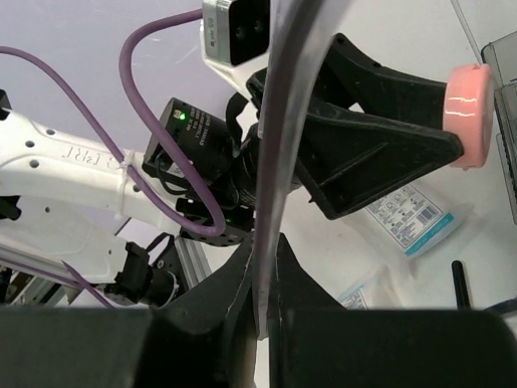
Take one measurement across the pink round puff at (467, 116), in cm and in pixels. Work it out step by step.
Real size ≈ 5.3 cm
Endpoints: (465, 167), (470, 65)
Size in pixels = √((470 - 465)² + (167 - 65)²) = 102 px
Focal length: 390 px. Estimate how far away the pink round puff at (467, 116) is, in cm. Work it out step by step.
Distance from the camera = focal length · real size / size in pixels = 390 · 5.3 / 102 = 20.3 cm
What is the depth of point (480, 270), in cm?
38.8
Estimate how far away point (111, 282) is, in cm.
56.9
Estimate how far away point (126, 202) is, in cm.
36.5
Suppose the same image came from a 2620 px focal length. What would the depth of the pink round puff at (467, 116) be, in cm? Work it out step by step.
Distance from the camera = focal length · real size / size in pixels = 2620 · 5.3 / 102 = 136.1 cm
